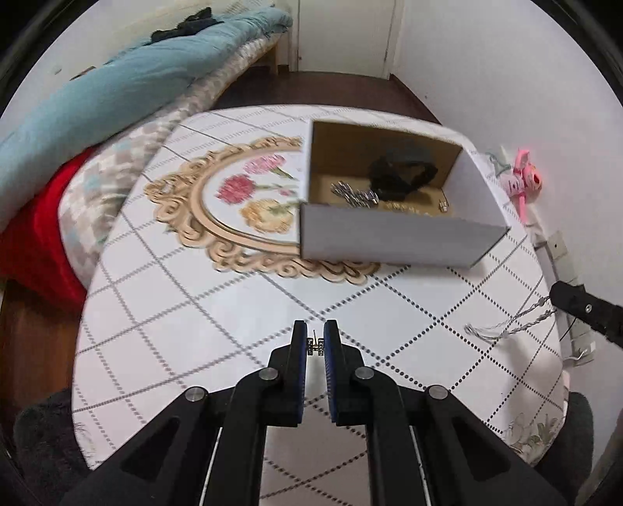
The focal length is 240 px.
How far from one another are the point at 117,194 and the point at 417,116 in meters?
1.71

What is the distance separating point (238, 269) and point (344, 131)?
165mm

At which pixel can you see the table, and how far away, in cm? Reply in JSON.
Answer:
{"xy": [233, 304], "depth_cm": 18.5}

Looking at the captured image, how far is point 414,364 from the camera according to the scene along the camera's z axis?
0.17 metres

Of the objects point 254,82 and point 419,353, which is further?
point 254,82

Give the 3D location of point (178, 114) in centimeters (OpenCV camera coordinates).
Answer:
(-28.3, -31.5, 37.2)

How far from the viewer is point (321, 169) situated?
0.820 ft

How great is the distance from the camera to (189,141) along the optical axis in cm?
30.0

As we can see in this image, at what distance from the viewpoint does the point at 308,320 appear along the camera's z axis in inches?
7.16

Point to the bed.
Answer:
[116, 90]

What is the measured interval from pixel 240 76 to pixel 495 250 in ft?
7.54

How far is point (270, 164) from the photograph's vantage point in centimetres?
26.9

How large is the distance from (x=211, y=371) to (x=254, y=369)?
0.04 meters

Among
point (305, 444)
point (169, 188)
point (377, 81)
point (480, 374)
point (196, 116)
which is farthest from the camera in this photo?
point (377, 81)

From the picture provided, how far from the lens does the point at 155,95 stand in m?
0.30

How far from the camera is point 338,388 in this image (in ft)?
0.22

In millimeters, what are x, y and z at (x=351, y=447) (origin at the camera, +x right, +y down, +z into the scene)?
(28, 133, 135)

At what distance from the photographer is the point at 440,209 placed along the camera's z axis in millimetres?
245

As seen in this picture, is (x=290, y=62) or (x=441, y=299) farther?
(x=290, y=62)
